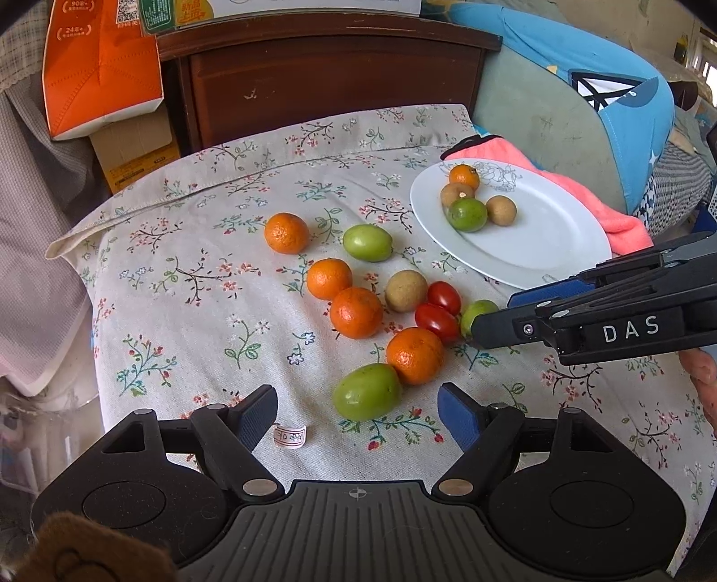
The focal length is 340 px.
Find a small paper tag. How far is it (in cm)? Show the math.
Position in the image: (290, 435)
Edge pixels: (272, 436), (306, 437)
Size in pixels = √((306 − 272)² + (437 − 436)²) = 34 px
Physical size ≈ 1.7 cm
Distance = focal length × physical size / size in pixels = 340 × 1.7 / 34 = 17.0 cm
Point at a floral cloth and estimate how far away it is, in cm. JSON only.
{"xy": [202, 314], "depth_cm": 21.0}
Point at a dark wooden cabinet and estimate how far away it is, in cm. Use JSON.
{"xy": [332, 81], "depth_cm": 34.1}
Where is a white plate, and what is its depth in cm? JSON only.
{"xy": [538, 251], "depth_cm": 26.2}
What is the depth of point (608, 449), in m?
0.061
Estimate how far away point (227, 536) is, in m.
0.045
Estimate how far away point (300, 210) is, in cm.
28.2
